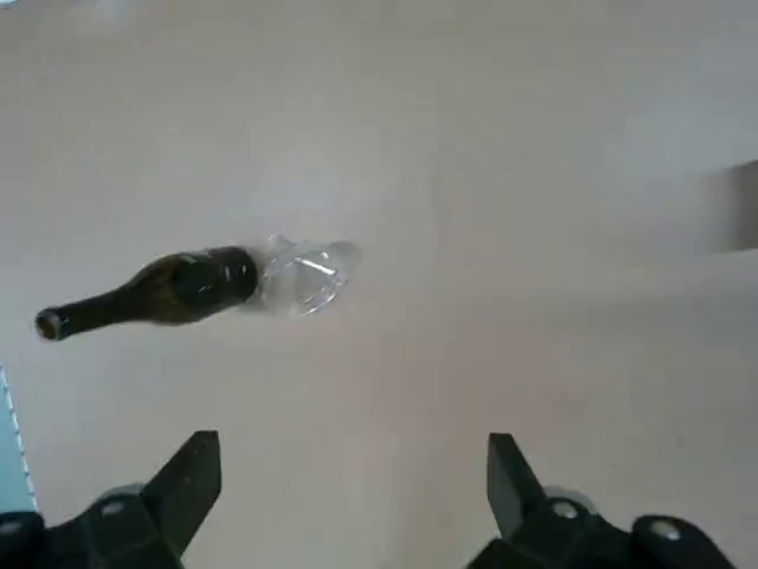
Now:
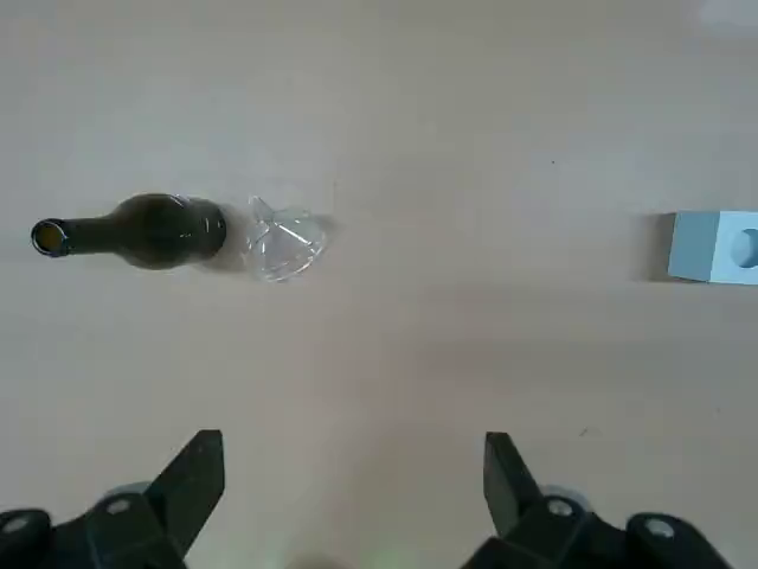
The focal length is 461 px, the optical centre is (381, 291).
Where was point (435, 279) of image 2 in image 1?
[468, 289]
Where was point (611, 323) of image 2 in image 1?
[692, 310]
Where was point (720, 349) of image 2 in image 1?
out of view
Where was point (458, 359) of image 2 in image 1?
[509, 372]
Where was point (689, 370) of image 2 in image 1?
out of view
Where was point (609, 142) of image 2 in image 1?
[651, 98]
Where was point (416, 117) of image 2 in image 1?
[418, 122]
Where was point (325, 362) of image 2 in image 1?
[368, 389]
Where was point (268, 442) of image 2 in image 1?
[328, 473]
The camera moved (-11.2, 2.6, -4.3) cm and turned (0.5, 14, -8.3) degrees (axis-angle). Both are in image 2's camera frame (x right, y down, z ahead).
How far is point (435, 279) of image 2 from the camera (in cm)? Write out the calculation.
Match in image 1: (468, 289)
Lens distortion: small
With the camera's turn undone = (468, 289) rotated by (-0.5, -14, 8.3) degrees = (354, 297)
Disparity in x = 354 - 435 = -81 px
Pixels from centre = 354 - 381 = -27 px
Depth = (focal length × move right - pixels from centre × move ahead) / disparity = (461 × (-11.2) - (-27) × (-4.3)) / (-81) = (-5163.2 - 116.1) / (-81) = -5279.3 / (-81) = 65.2 cm
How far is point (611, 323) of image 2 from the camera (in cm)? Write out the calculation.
Match in image 1: (692, 310)
Lens distortion: small
With the camera's turn undone = (692, 310) rotated by (-0.5, -14, 8.3) degrees = (544, 344)
Disparity in x = 544 - 611 = -67 px
Pixels from centre = 544 - 381 = 163 px
Depth = (focal length × move right - pixels from centre × move ahead) / disparity = (461 × (-11.2) - 163 × (-4.3)) / (-67) = (-5163.2 - (-700.9)) / (-67) = -4462.3 / (-67) = 66.6 cm
